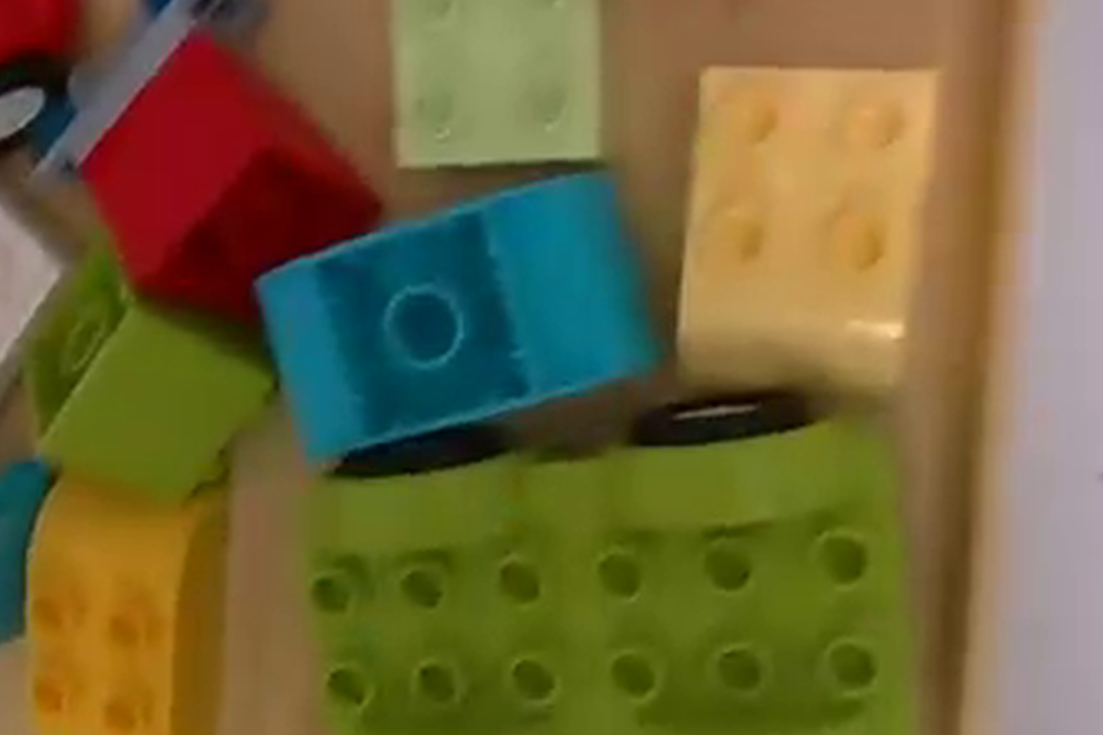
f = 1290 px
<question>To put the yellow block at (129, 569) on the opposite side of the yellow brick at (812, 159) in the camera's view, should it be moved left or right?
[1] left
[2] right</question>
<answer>2</answer>
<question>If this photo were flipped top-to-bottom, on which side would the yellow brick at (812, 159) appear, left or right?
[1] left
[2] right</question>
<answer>2</answer>
